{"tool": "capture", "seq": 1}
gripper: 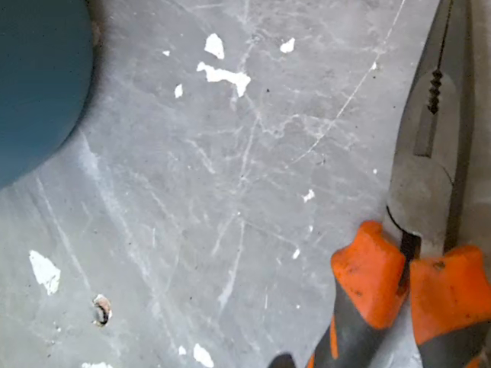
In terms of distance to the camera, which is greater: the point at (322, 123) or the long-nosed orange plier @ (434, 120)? The more distant is the point at (322, 123).
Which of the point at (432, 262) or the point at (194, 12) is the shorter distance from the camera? The point at (432, 262) is in front.
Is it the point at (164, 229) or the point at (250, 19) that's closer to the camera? The point at (250, 19) is nearer the lens.
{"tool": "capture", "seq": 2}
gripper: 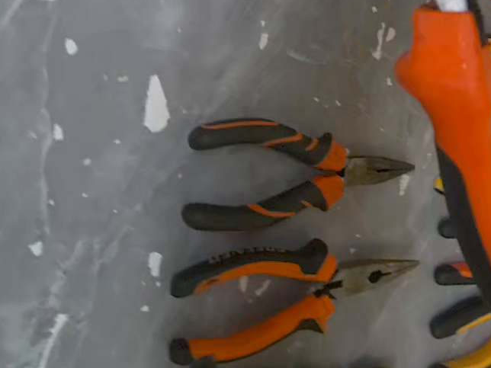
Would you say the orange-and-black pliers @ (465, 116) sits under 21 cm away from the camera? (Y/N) Y.
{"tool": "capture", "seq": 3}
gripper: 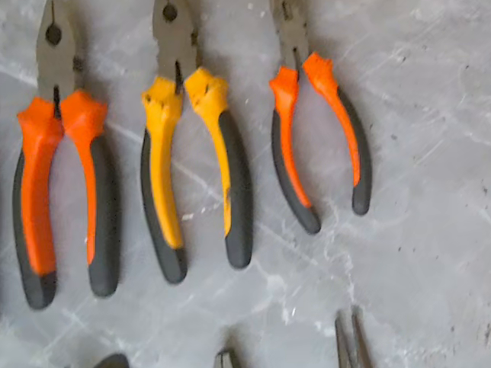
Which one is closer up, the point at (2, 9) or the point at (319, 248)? The point at (319, 248) is the nearer one.
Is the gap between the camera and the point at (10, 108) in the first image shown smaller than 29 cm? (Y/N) Y.
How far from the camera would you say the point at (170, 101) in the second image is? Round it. Approximately 29 cm.
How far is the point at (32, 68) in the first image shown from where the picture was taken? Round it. About 19 cm from the camera.
